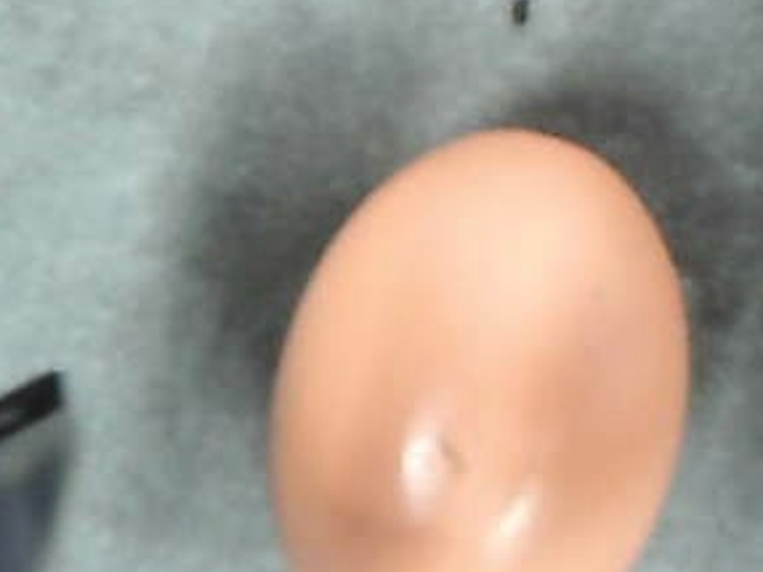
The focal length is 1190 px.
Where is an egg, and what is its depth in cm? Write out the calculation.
Position in the image: (479, 400)
Edge pixels: (274, 388), (678, 439)
Apparent size = √((678 − 274)² + (439 − 388)²) = 407 px
True size ≈ 4.3 cm
Depth = focal length × true size / apparent size = 1190 × 4.3 / 407 = 12.6 cm
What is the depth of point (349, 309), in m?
0.12
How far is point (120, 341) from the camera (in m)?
0.15
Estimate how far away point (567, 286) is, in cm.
12.0
